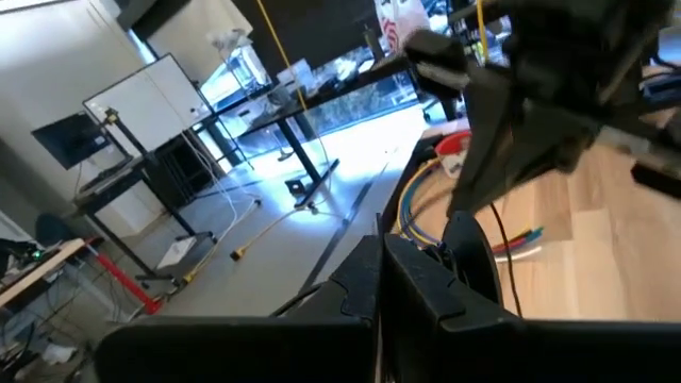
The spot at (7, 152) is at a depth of one hundred thirty-five inches.
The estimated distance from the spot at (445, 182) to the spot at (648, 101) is thirteen inches.
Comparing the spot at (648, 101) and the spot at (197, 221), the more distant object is the spot at (197, 221).
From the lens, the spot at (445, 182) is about twenty-six inches away.
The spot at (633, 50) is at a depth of seven inches.
